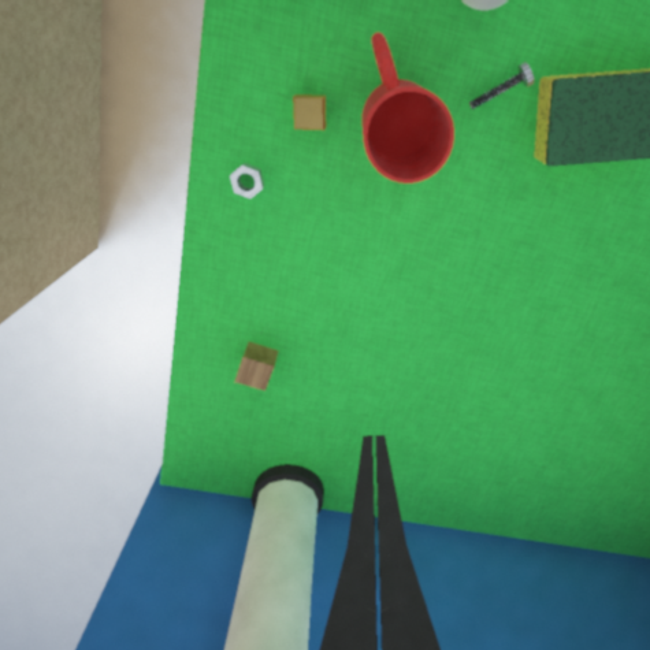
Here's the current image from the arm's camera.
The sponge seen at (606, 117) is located 384 mm from the end effector's fingertips.
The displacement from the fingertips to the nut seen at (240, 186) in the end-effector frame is 115 mm to the left, 15 mm up and 345 mm forward.
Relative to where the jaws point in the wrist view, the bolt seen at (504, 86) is 97 mm up.
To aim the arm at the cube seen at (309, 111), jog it 47 mm to the left and 79 mm up.
